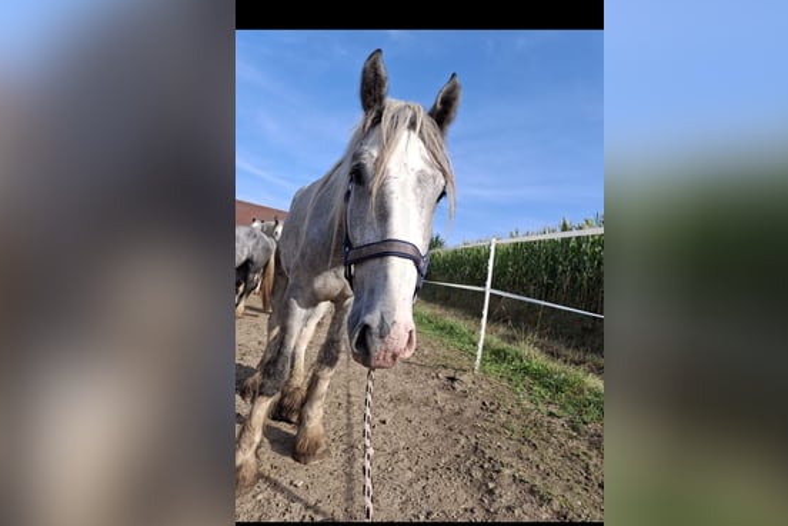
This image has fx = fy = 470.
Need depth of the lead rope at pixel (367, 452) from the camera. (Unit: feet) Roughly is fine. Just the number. 5
